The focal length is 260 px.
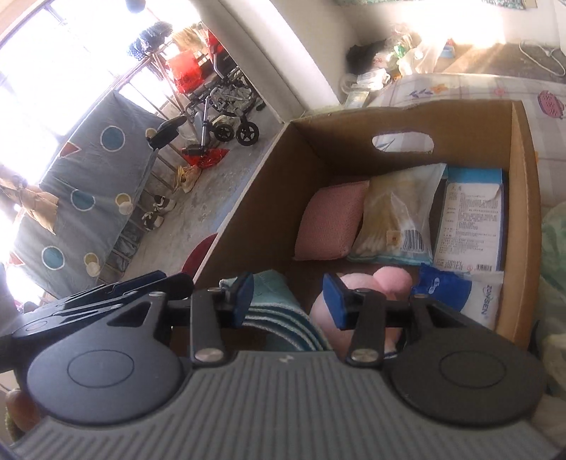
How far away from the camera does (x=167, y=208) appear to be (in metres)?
2.052

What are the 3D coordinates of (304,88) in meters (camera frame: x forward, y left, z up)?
(1.490, -0.104, 0.785)

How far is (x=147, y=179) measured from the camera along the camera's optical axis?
208.1 centimetres

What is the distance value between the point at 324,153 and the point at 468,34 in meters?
1.616

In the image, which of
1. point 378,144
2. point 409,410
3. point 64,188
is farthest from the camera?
point 64,188

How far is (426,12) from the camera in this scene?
1.073 m

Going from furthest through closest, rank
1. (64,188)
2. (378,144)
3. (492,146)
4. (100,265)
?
1. (100,265)
2. (64,188)
3. (378,144)
4. (492,146)

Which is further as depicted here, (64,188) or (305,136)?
(64,188)

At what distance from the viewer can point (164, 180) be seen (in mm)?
2170

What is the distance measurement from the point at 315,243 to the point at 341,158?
0.425 ft

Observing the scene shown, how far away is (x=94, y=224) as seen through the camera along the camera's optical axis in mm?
1793

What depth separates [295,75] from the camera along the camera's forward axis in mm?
1421

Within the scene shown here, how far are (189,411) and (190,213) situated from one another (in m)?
1.862

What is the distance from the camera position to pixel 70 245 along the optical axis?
5.416 feet

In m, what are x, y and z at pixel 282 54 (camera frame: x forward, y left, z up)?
(1.314, 0.027, 0.927)

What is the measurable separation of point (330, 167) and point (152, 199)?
2146mm

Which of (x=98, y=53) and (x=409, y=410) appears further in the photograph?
(x=98, y=53)

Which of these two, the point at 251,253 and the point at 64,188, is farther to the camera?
the point at 64,188

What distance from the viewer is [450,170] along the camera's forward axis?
0.285 metres

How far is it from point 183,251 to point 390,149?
1.539 metres

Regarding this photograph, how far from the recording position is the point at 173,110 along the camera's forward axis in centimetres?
218.0

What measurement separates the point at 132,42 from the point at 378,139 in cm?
227.4

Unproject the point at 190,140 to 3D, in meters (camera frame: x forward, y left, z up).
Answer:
(2.001, 0.783, 0.622)
